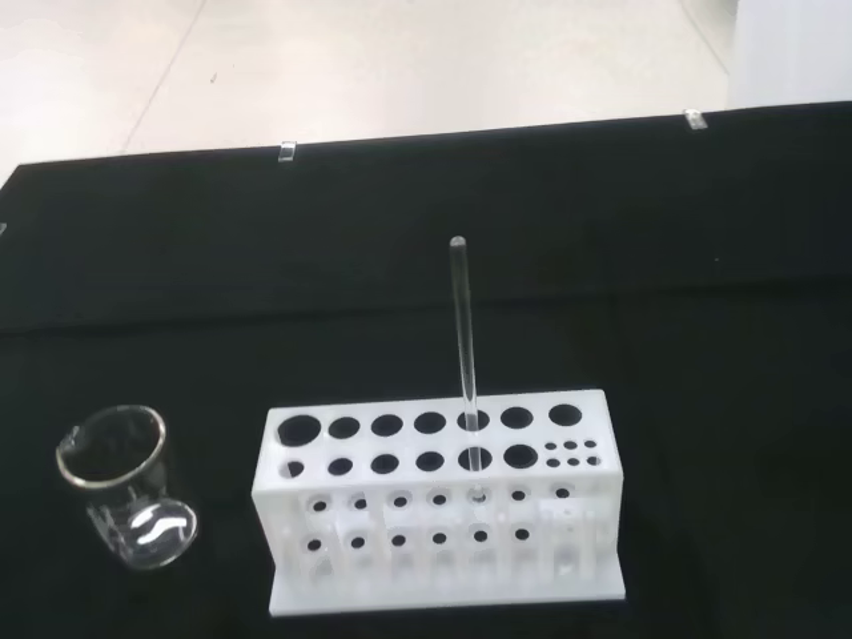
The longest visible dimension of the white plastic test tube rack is 9.0 inches.
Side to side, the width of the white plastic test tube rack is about 5.3 inches.
